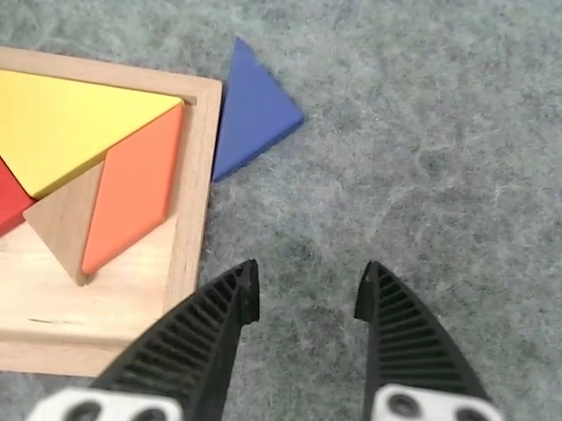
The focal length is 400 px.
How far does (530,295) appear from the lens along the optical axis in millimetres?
175

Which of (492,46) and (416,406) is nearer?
(416,406)

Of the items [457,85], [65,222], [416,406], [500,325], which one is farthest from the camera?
[457,85]

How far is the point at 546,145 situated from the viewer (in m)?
0.192

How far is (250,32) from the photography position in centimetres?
18.7

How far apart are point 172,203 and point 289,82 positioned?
0.254ft

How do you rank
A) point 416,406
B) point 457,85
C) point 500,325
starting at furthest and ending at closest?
1. point 457,85
2. point 500,325
3. point 416,406

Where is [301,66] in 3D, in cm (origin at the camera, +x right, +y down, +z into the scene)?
(1.2, -6.5, 18.6)

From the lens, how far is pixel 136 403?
7.1cm

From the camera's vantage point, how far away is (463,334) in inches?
6.58

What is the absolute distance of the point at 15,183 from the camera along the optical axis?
0.150 metres

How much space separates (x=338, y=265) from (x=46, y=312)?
0.113m

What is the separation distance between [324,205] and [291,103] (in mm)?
46

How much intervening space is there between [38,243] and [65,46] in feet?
0.284

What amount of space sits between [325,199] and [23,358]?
0.127 metres

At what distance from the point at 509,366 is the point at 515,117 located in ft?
0.376

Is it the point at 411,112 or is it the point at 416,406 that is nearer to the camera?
the point at 416,406

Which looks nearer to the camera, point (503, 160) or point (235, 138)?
point (235, 138)

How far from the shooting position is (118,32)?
179mm

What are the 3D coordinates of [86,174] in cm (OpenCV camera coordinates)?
(-7.3, -1.2, 15.4)

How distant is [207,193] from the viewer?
159 millimetres

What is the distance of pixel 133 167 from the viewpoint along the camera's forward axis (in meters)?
0.157

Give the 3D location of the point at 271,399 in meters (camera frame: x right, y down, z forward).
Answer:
(-0.002, 0.074, 0.152)
